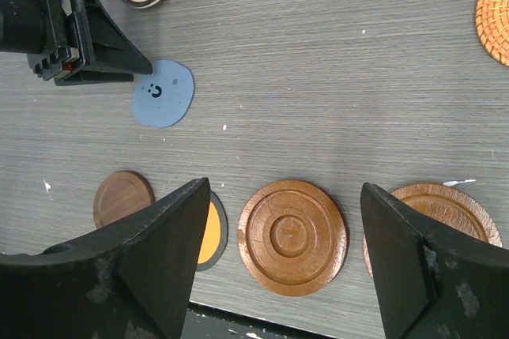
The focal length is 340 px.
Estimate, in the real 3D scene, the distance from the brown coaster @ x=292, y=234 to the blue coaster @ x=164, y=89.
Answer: 22.7 cm or so.
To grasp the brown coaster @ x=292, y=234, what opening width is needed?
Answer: The brown coaster @ x=292, y=234: about 10.9 cm.
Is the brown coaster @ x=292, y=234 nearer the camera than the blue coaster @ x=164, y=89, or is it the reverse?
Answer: The brown coaster.
